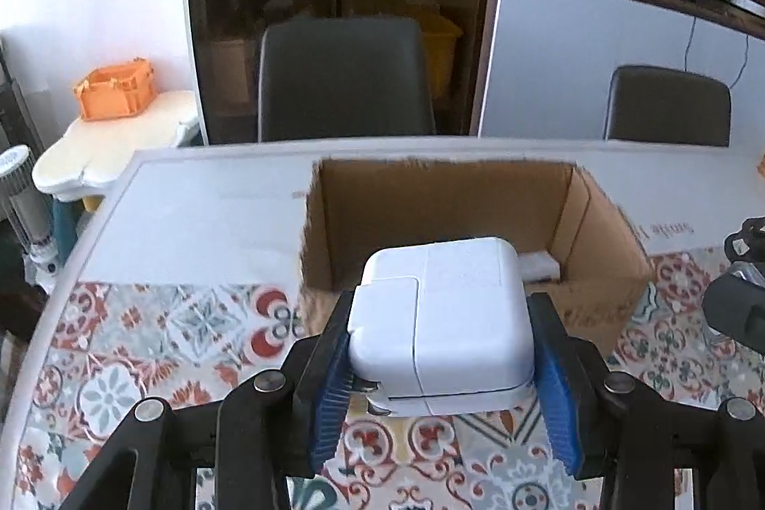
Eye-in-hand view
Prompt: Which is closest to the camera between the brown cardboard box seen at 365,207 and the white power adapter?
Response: the white power adapter

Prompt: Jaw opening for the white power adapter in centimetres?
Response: roughly 4.0 cm

